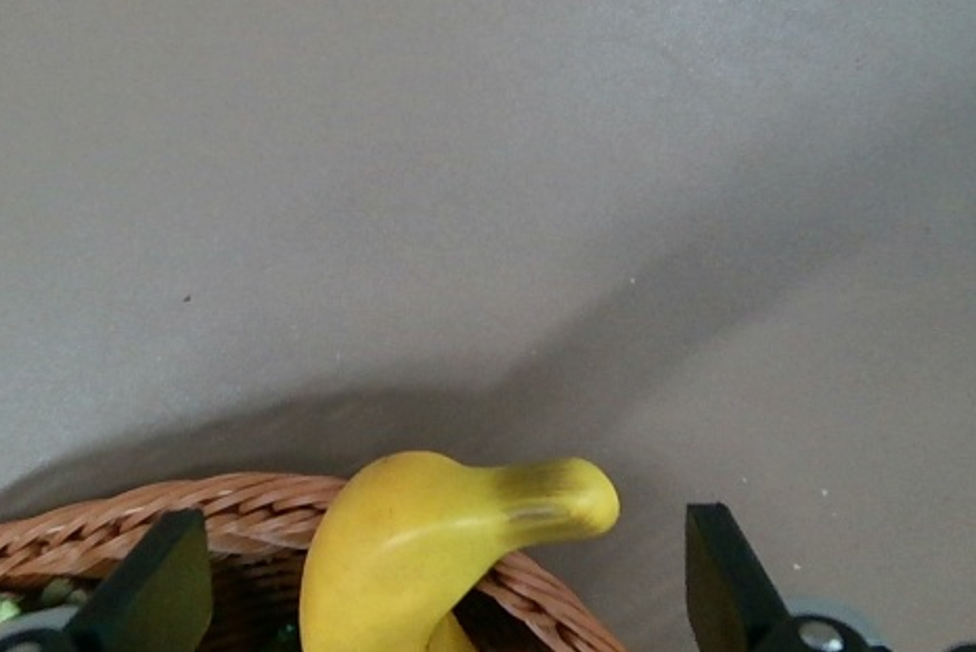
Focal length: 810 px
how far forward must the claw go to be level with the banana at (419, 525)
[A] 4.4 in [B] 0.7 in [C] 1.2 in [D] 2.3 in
[B] 0.7 in
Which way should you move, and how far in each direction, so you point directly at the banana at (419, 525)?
0.3 in to the left, then 0.4 in down
